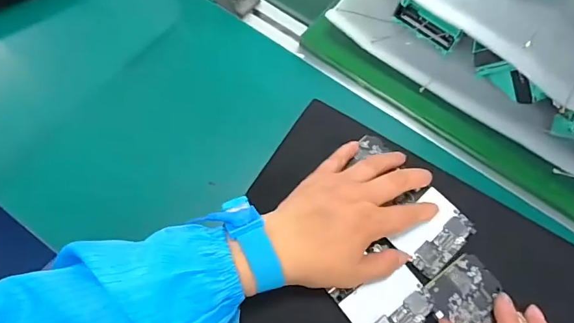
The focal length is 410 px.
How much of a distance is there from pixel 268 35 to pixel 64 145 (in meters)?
0.25

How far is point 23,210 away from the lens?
40.6cm

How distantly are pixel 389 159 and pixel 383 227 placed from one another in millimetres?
70

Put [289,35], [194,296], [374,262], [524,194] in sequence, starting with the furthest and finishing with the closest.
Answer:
[289,35] > [524,194] > [374,262] > [194,296]

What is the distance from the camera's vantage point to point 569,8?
35.4 centimetres

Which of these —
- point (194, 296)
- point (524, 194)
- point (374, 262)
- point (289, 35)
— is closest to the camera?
point (194, 296)

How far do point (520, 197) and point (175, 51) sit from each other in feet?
1.30

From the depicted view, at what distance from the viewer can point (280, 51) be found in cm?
45.6

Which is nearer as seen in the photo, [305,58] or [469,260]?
[469,260]

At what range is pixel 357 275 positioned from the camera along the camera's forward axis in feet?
1.02

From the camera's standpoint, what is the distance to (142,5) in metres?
0.47

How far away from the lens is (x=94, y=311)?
255mm

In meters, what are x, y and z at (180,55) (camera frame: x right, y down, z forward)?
(-0.121, -0.119, 0.472)

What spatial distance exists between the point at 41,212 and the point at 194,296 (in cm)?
24.4

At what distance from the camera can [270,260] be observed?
287 mm

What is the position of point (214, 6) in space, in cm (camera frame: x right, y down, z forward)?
(-8.1, -17.2, 46.6)

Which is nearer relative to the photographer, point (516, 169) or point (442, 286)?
point (442, 286)

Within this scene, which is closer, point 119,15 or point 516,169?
point 516,169

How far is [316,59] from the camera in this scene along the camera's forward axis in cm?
44.9

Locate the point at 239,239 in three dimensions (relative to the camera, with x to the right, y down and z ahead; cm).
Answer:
(-3.4, 5.6, 28.8)

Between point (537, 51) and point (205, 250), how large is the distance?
31.4 centimetres

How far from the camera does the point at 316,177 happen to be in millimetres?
343

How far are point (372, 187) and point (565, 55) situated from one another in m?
0.20
